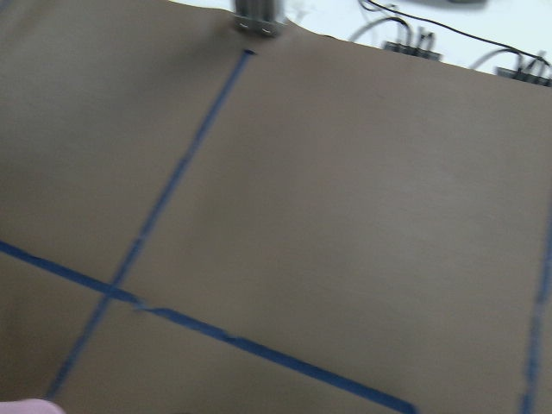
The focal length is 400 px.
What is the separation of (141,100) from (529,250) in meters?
0.476

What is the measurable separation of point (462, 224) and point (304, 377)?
0.225 meters

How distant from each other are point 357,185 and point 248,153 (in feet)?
0.429

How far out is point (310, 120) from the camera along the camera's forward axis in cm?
48.4

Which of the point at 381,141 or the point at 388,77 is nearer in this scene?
the point at 381,141

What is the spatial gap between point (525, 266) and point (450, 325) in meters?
0.103

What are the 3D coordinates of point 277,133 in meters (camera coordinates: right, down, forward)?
(0.000, -0.087, 0.477)

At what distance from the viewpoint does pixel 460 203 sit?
1.413ft

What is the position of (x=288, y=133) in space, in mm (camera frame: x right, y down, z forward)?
(14, -87, 477)

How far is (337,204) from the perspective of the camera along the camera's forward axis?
43.4 centimetres

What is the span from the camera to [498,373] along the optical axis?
0.357 meters

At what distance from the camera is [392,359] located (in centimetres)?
36.5

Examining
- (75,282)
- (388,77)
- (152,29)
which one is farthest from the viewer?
(152,29)

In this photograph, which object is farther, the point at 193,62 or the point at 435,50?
the point at 435,50

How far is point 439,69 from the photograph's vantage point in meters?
0.512

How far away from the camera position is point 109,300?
39.6cm

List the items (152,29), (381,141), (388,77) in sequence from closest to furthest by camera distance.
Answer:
(381,141), (388,77), (152,29)

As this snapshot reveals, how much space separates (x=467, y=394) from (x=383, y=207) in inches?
7.52

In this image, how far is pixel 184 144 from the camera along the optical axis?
18.66 inches

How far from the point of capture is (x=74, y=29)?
0.566 meters

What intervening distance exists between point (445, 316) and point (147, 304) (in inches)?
11.38

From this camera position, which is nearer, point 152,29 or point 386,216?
point 386,216

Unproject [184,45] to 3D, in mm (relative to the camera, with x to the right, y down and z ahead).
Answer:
(-127, -219, 544)
